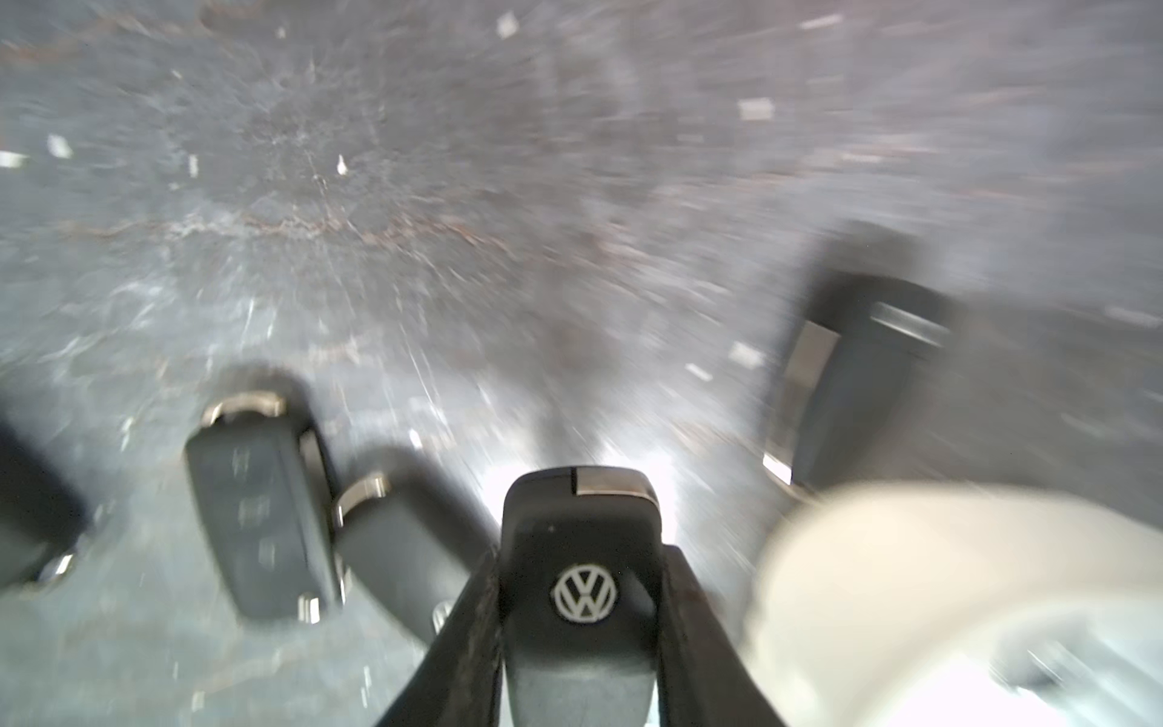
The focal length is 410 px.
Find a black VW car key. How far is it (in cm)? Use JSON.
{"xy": [579, 523], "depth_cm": 7.6}
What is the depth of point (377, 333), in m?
0.127
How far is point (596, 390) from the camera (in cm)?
13.6
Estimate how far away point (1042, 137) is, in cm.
12.9
